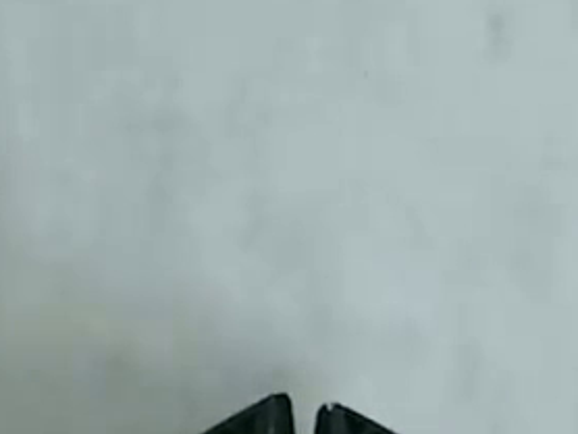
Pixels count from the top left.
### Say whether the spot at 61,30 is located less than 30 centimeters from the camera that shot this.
Yes

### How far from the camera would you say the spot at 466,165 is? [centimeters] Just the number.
16.7

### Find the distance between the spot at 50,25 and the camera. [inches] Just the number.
5.9

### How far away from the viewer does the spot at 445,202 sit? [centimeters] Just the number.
16.6

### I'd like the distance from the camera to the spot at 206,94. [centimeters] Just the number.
15.2

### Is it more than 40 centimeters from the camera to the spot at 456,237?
No

